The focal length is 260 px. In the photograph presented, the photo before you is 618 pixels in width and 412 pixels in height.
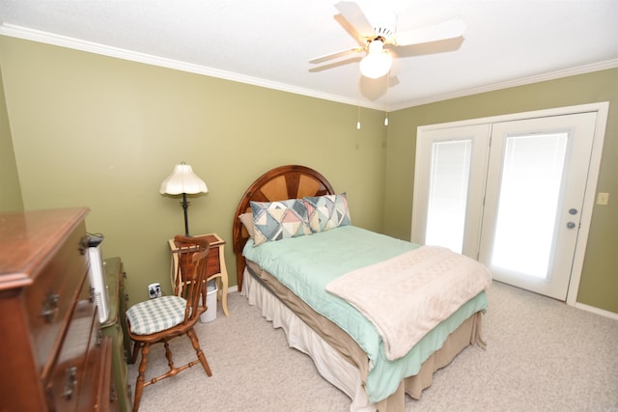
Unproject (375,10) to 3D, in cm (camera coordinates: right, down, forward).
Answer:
(39, -117, 152)

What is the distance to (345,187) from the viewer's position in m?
3.85

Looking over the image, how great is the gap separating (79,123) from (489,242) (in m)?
4.41

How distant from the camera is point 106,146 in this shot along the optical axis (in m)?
2.16

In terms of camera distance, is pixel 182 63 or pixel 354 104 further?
pixel 354 104

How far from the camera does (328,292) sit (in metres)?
1.68

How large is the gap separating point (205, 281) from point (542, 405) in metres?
2.34

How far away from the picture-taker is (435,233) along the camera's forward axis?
3.78 meters

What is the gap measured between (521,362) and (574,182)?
1.88 meters

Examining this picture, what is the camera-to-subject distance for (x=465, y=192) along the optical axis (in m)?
3.39

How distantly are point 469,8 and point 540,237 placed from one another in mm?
2538

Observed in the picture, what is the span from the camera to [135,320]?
1603 millimetres

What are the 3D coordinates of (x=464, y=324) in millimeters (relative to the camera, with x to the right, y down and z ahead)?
(1227, 934, 2008)

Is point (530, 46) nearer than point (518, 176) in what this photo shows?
Yes

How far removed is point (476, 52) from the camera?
2.16 meters

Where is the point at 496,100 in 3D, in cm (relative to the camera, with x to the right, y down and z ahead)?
(222, -124, 301)

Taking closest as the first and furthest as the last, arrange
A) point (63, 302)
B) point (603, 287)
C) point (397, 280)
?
point (63, 302) → point (397, 280) → point (603, 287)

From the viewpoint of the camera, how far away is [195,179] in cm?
227

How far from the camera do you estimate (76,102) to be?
2.03 metres

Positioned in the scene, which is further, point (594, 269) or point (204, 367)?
point (594, 269)

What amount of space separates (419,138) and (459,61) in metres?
1.51

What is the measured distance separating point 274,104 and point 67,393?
290 centimetres

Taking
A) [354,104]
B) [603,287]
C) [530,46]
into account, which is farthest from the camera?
[354,104]
